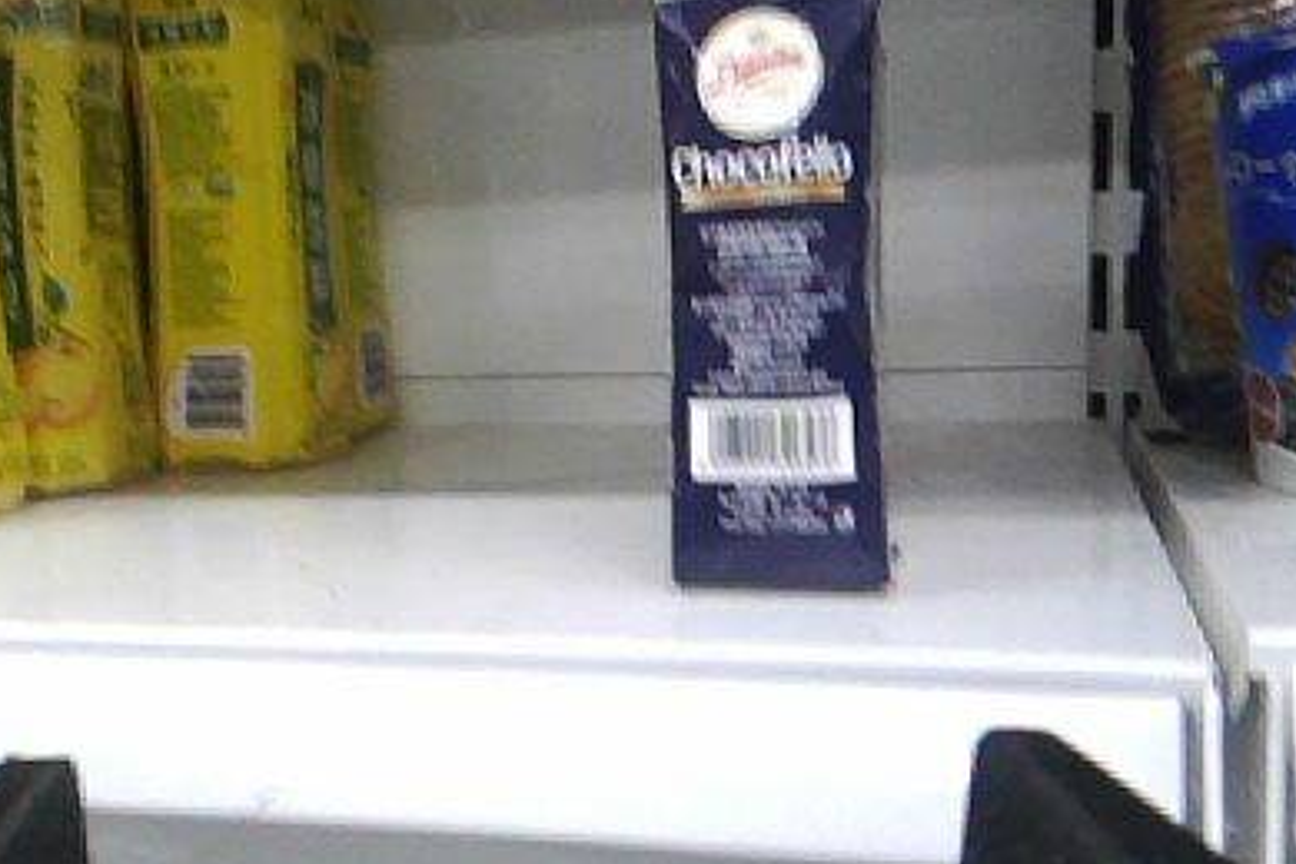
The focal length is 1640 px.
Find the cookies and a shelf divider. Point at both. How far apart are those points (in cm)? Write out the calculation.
Cookies: at (779, 274), depth ~ 30.8 cm
Shelf divider: at (1111, 144), depth ~ 56.9 cm
Offset across the image ~ 17.0 cm
Depth offset = 56.9 - 30.8 = 26.1 cm
Distance = sqrt(offset across the image**2 + depth offset**2) = sqrt(17.0**2 + 26.1**2) = 31.1 cm
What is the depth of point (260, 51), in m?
0.529
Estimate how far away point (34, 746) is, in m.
0.340
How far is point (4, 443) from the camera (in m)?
0.460
